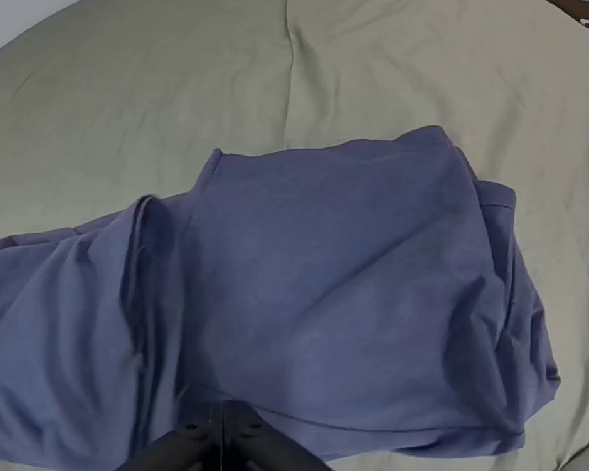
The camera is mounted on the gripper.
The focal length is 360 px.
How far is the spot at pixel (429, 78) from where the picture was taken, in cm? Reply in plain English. The spot at pixel (429, 78) appears at a camera distance of 30.6 centimetres.
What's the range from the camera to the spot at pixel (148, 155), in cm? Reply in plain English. The z-distance from the camera to the spot at pixel (148, 155) is 29.8 centimetres.
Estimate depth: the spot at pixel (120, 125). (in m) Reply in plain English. The z-distance from the camera to the spot at pixel (120, 125) is 0.333 metres.
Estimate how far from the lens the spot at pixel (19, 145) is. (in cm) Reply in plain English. The z-distance from the camera to the spot at pixel (19, 145) is 36.1 centimetres.
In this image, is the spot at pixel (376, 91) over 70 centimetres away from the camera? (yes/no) no
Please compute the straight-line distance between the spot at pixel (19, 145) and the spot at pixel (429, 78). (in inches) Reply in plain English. The distance separating the spot at pixel (19, 145) and the spot at pixel (429, 78) is roughly 19.2 inches.
